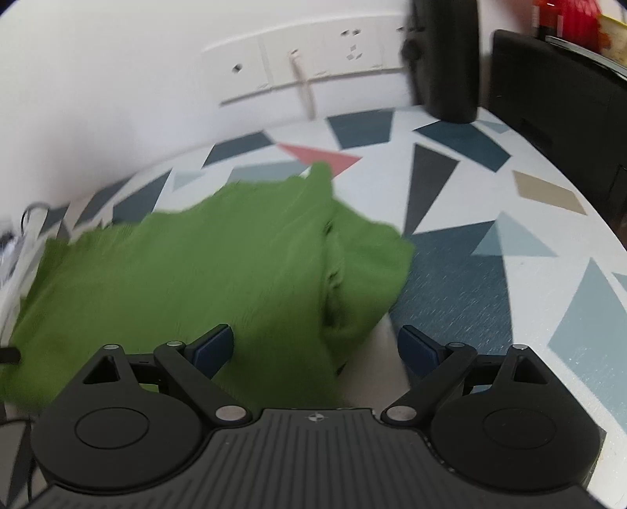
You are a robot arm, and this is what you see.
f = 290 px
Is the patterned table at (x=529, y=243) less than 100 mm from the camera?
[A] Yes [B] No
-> B
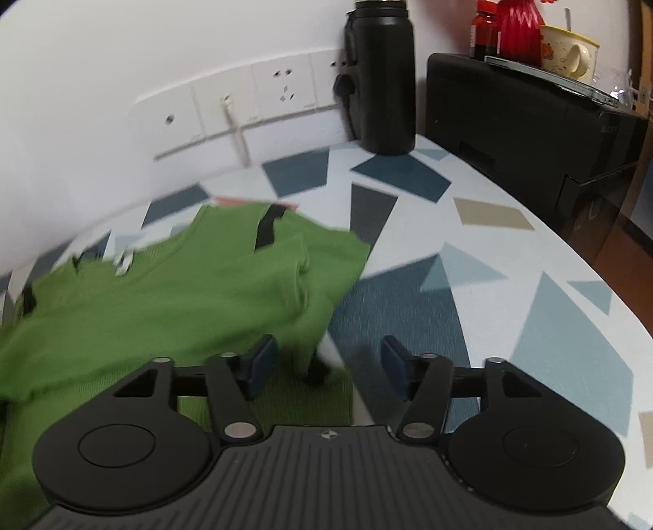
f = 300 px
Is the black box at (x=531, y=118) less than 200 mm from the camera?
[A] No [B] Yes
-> A
